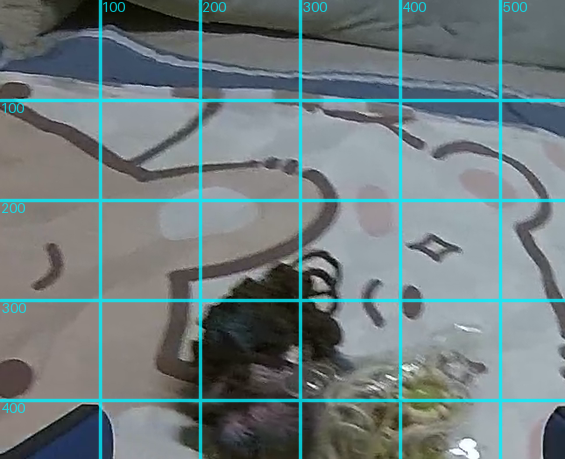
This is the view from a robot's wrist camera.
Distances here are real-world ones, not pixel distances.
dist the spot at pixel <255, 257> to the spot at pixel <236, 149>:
4.2 inches
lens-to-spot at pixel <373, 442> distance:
10.7 inches
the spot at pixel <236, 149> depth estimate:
19.1 inches
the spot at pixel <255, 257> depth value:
16.3 inches
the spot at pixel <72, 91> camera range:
19.0 inches
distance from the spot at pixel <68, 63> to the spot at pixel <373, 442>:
15.3 inches
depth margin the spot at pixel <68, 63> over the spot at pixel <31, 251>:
4.4 inches
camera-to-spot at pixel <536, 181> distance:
20.3 inches
